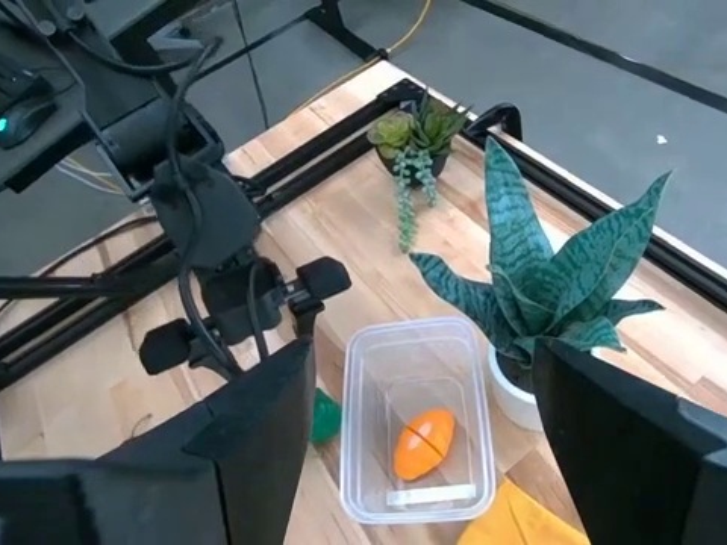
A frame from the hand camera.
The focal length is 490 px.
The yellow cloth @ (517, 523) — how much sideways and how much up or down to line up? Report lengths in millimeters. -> 101 right / 285 down
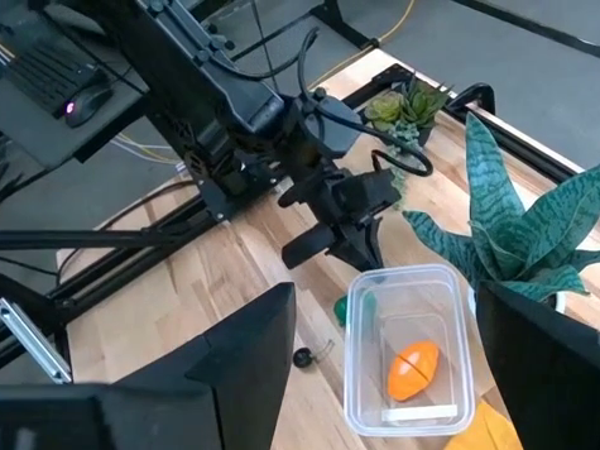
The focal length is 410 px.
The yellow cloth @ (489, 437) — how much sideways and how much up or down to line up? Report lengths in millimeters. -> 125 right / 282 down
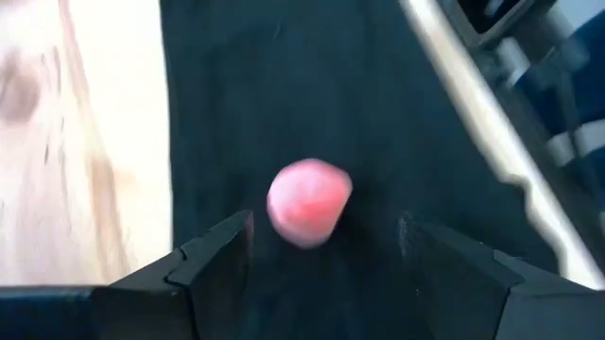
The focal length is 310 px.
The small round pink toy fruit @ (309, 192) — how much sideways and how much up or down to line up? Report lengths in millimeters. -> 8 left / 5 up
